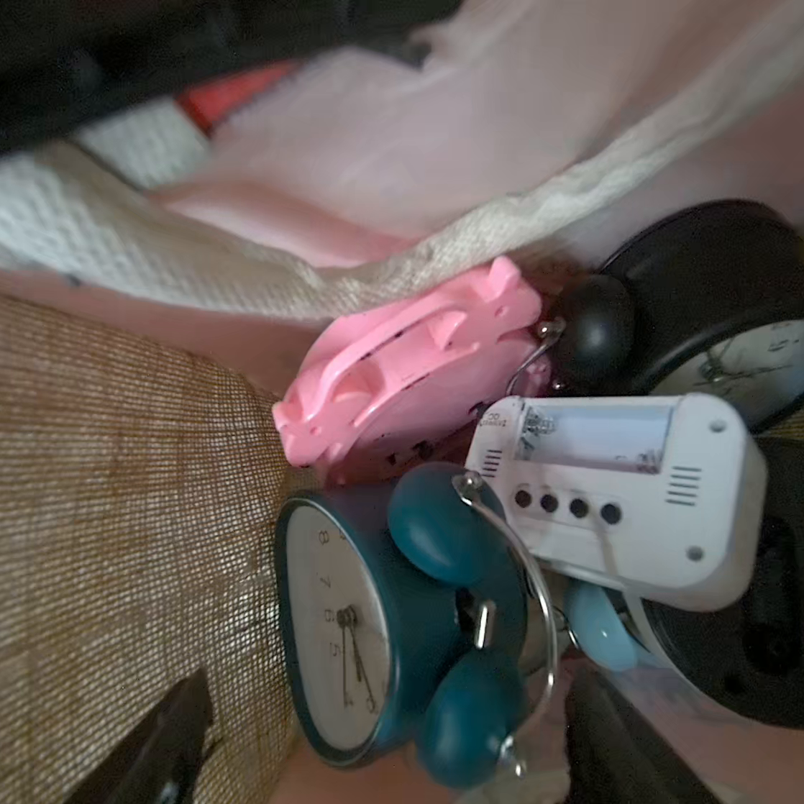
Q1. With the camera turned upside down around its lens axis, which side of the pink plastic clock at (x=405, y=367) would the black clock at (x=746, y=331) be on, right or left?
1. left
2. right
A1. 1

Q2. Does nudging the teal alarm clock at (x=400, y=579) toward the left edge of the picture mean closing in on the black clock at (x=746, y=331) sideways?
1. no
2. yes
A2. 1

